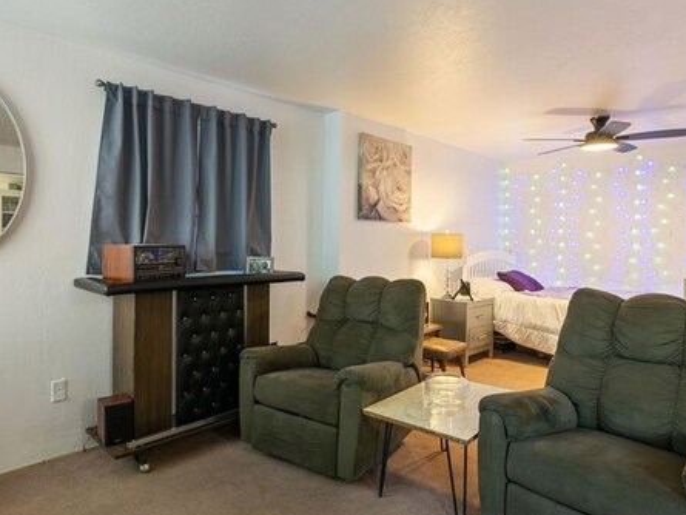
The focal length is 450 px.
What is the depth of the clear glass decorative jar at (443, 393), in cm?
254.1
